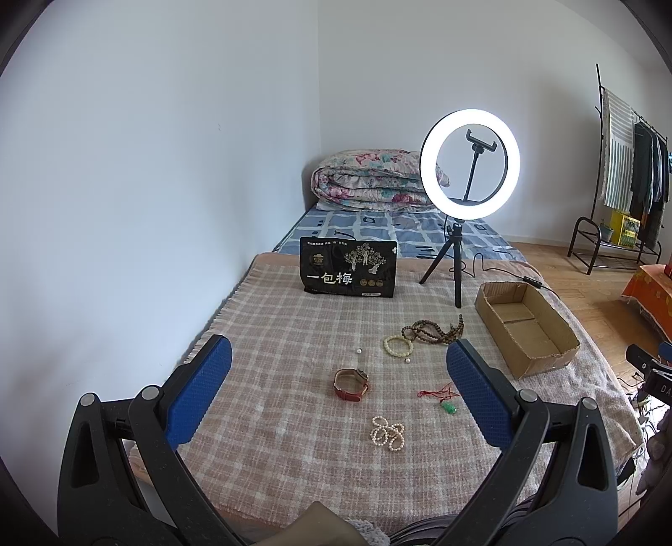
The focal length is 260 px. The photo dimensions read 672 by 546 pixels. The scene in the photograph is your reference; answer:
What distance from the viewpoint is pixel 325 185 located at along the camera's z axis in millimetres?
1326

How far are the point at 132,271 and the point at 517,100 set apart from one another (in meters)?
2.318

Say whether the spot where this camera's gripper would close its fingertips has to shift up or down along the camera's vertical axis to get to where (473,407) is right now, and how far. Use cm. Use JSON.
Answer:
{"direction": "down", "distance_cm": 2.0}

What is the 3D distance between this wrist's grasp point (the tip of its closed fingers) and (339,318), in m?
0.448

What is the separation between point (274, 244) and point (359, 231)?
36.3 centimetres

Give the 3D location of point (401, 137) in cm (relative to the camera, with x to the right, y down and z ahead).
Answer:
(44.7, -87.5, 159.5)

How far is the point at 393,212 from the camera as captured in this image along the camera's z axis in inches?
53.41

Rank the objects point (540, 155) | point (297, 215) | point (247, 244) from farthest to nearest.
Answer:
point (540, 155), point (297, 215), point (247, 244)

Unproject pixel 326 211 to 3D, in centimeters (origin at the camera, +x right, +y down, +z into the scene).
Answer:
(-5.8, -29.6, 140.1)

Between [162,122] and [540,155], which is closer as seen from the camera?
[162,122]

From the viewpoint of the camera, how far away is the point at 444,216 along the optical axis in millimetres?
1310

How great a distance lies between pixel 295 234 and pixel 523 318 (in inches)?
36.12

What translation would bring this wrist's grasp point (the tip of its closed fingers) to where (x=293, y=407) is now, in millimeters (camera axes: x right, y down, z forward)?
(-69, 195, 240)

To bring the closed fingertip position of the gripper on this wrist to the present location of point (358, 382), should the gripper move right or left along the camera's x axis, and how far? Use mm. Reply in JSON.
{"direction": "right", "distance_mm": 37}

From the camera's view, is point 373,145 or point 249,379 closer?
point 249,379

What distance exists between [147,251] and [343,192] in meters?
1.104

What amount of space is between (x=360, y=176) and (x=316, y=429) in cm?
122.0

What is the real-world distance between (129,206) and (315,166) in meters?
1.402

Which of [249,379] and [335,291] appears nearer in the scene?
[249,379]

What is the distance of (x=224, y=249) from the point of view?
0.635 m

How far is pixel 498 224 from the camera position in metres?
1.782

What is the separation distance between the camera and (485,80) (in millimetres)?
1277

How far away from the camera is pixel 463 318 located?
54.6 centimetres

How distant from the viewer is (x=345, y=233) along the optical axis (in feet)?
3.559

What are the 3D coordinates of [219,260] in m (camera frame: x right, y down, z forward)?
(-0.298, -0.013, 0.615)

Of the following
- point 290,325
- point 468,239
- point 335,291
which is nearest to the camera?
point 290,325

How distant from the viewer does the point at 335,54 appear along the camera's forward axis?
135.2 centimetres
